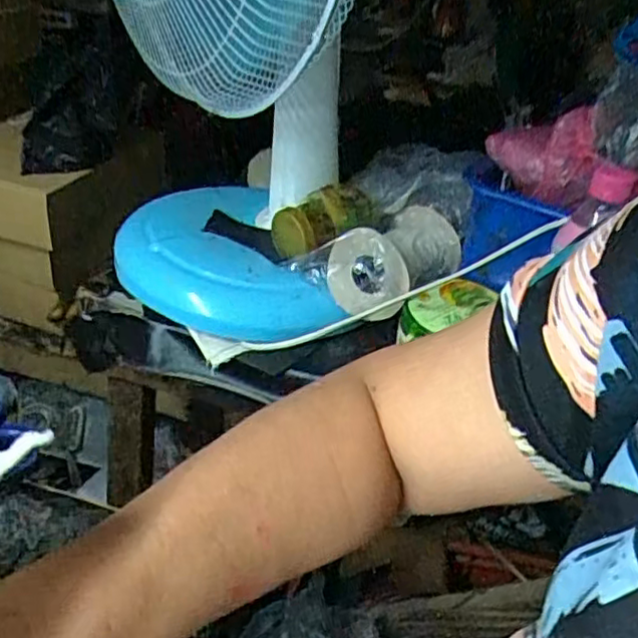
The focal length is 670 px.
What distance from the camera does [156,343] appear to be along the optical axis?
2.157 ft

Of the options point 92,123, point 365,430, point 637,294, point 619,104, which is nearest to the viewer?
point 637,294

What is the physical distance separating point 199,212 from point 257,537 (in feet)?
1.686

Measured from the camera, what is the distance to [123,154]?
924 millimetres

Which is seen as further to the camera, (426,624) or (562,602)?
(426,624)

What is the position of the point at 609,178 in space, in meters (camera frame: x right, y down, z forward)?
(0.213, -0.103, 0.494)

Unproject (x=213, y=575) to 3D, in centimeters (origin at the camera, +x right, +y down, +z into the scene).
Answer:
(-4.3, 10.4, 27.3)

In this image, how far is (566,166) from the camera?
0.599 meters

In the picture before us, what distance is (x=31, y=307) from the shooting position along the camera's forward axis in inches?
36.02

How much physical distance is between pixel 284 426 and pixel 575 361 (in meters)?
0.141

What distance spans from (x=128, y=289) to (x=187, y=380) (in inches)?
4.20

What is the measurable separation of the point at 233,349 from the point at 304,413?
0.295m

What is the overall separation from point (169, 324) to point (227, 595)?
0.398 metres

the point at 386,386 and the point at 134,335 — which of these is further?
the point at 134,335

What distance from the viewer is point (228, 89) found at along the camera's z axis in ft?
1.678

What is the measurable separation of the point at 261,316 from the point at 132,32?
26.7 cm

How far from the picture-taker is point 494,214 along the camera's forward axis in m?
0.617

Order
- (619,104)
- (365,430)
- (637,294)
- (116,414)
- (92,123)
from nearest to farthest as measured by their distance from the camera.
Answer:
(637,294) < (365,430) < (619,104) < (116,414) < (92,123)

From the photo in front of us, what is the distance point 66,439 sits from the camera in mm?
998

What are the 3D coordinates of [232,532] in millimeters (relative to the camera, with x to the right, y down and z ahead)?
(-36, 89, 282)

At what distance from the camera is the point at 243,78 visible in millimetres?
494

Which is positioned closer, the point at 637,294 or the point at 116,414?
the point at 637,294

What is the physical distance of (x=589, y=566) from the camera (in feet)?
0.795
